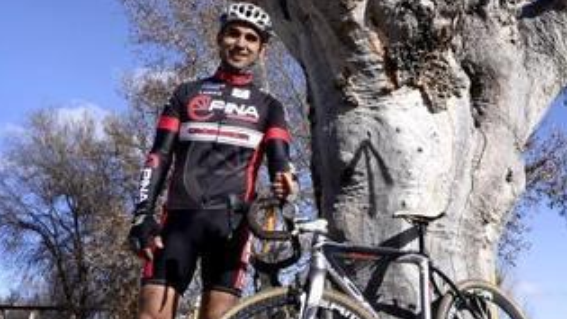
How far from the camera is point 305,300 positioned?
3.70 m

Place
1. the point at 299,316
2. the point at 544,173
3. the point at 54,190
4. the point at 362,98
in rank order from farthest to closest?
the point at 54,190
the point at 544,173
the point at 362,98
the point at 299,316

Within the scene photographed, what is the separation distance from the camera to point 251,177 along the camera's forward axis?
173 inches

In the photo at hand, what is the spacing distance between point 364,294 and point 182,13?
1596 cm

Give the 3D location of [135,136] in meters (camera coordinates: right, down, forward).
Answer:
(-4.10, -0.66, 22.22)

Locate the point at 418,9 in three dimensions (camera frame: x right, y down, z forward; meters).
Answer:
(0.90, -1.00, 5.17)

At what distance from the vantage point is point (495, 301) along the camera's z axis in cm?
476

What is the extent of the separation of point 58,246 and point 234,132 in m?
27.1

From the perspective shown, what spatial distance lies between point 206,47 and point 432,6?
1484 centimetres

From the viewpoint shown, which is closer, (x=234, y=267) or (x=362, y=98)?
(x=234, y=267)

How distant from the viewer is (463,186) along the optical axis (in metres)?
5.26

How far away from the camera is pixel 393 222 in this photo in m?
4.86

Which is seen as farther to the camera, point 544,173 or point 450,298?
point 544,173

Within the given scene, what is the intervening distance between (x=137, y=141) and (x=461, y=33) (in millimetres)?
17175

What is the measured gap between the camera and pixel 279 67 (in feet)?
63.2

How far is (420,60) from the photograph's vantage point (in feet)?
17.4

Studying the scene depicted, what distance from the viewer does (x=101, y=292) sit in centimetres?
2706

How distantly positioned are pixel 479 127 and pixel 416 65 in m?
0.76

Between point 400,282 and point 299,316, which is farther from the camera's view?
point 400,282

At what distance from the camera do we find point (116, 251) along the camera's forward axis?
22861 mm

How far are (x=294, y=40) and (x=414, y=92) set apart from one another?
110cm

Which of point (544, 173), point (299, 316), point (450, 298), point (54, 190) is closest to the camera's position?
point (299, 316)

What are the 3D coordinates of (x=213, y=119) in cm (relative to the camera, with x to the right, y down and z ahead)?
(-39, -22, 438)
